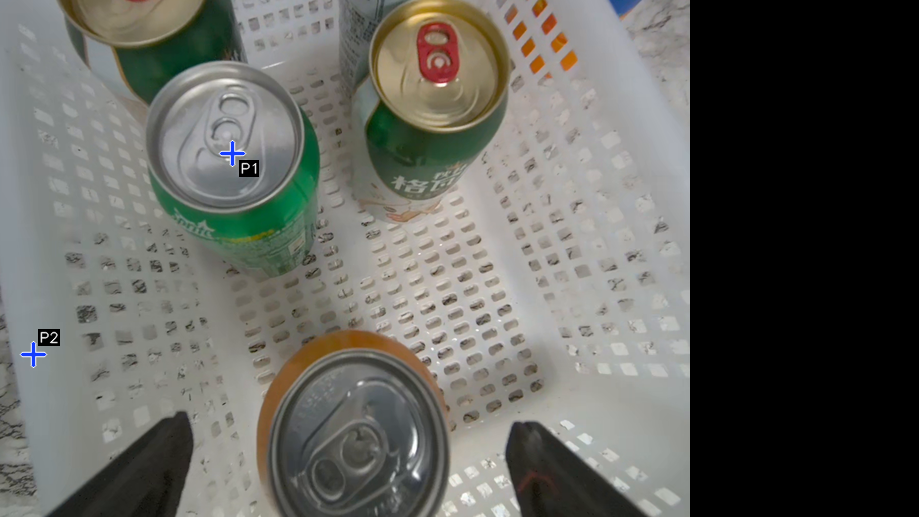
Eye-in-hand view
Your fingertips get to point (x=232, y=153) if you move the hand 1.5 inches left, 2.4 inches up and 2.1 inches forward.
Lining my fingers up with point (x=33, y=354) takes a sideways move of 4.1 inches left.
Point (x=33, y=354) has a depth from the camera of 4.5 inches.
